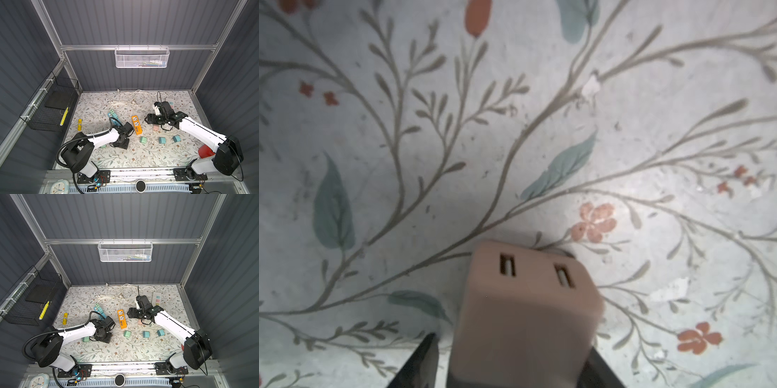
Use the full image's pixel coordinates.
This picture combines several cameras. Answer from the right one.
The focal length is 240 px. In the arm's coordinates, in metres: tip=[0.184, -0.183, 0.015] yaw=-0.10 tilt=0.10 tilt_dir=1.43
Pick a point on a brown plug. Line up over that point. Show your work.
Brown plug: at (523, 329)
Where the gripper would land: (501, 348)
Gap right in the image ≈ 0.005 m
Gap up in the image ≈ 0.029 m
Image right, in the arm's axes = (cos(yaw), sin(yaw)) = (cos(-0.10), sin(-0.10)) = (0.995, -0.100)
Image up, in the arm's axes = (-sin(yaw), cos(yaw)) = (0.100, 0.995)
Move = gap right * image right + gap up * image up = 0.005 * (0.995, -0.100) + 0.029 * (0.100, 0.995) = (0.008, 0.028) m
Target = tip + move = (0.184, -0.183) + (0.008, 0.028) = (0.192, -0.155) m
Distance to move = sqrt(0.008^2 + 0.028^2) = 0.029 m
Already lined up (within 0.02 m)? 0.029 >= 0.02, so no
